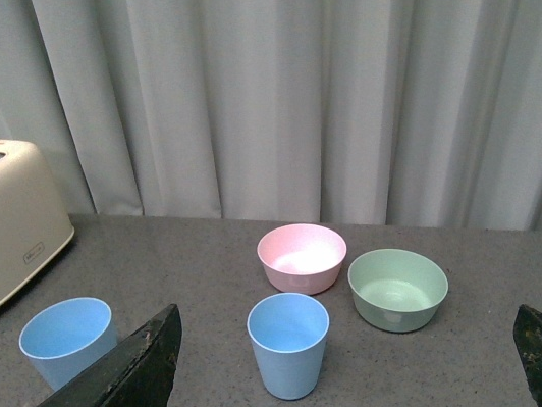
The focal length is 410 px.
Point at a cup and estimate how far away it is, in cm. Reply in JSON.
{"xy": [288, 321], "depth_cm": 42.6}
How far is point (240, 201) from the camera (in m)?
0.70
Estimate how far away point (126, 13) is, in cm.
55.4
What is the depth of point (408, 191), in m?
0.70
